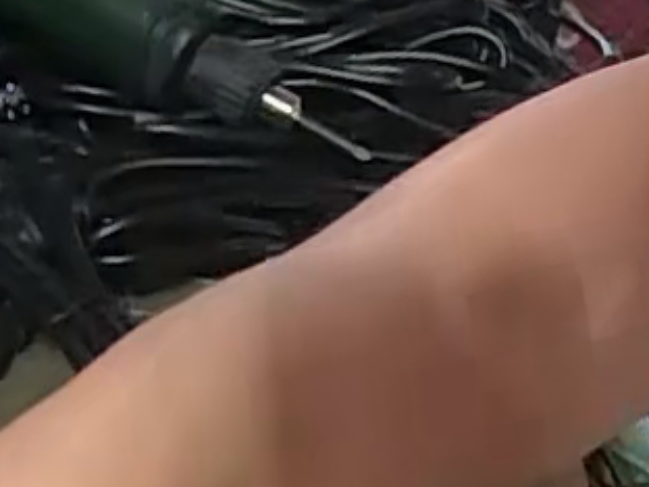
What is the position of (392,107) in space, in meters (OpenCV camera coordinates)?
(0.026, -0.052, 0.454)

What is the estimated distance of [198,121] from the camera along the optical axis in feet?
1.382

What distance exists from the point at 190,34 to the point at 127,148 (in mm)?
47

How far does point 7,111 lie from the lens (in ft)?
1.520

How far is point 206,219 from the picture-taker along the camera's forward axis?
1.320ft

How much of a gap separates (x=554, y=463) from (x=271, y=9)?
283 millimetres

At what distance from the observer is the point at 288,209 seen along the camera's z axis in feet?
1.371

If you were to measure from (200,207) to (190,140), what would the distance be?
2.8cm

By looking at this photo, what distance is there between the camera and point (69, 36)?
0.435 meters

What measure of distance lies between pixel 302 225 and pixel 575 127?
157 mm

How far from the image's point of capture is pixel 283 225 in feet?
1.377

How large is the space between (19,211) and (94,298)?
6.5 centimetres

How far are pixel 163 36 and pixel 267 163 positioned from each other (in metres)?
0.056

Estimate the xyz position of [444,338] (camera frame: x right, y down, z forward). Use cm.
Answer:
(2.3, 1.8, 22.9)

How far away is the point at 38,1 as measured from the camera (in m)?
0.432

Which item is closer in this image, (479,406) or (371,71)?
(479,406)

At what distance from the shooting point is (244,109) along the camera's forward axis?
42.1cm

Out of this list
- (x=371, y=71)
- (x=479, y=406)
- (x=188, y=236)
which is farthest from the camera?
(x=371, y=71)

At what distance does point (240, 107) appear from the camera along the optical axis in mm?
420

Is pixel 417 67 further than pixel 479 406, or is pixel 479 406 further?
pixel 417 67

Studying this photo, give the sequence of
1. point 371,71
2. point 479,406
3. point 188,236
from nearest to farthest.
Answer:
point 479,406
point 188,236
point 371,71

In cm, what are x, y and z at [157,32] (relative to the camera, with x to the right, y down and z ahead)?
(-5.7, -7.2, 41.1)
